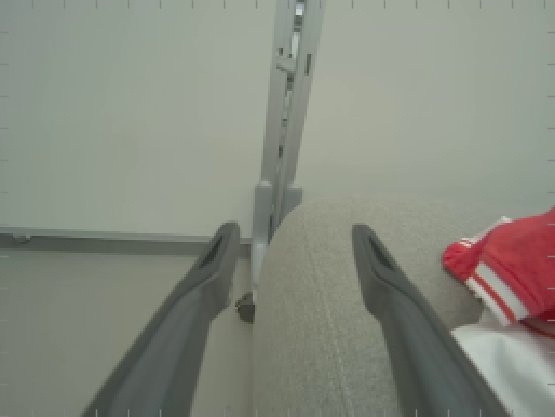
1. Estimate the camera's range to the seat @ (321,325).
21.8 cm
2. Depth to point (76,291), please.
60.3 cm
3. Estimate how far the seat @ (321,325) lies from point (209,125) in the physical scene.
46.7 cm
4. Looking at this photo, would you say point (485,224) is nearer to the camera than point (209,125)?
yes
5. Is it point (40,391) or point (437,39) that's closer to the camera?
point (40,391)
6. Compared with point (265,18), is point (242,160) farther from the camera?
yes
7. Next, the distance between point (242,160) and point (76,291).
44.8 cm
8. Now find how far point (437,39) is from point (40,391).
91.1 cm
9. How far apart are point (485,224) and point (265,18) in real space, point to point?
46.9 cm
